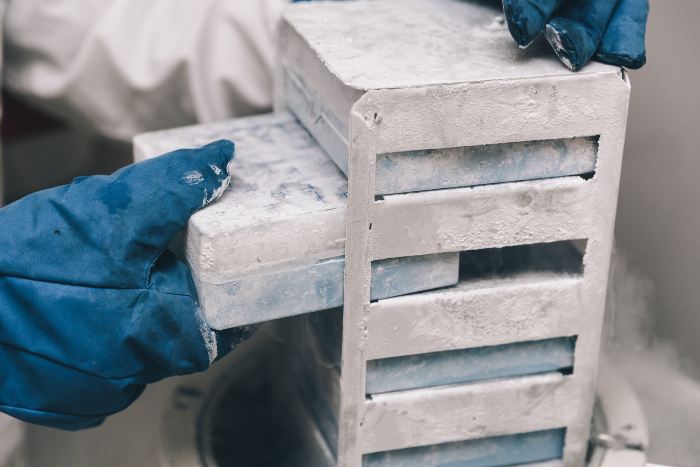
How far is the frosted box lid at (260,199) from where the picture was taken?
approximately 51.8 cm
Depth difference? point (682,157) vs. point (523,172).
approximately 10.5 cm
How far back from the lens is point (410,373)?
approximately 53.3 cm
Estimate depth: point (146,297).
approximately 50.6 cm
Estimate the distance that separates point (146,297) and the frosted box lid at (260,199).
approximately 7.5 cm
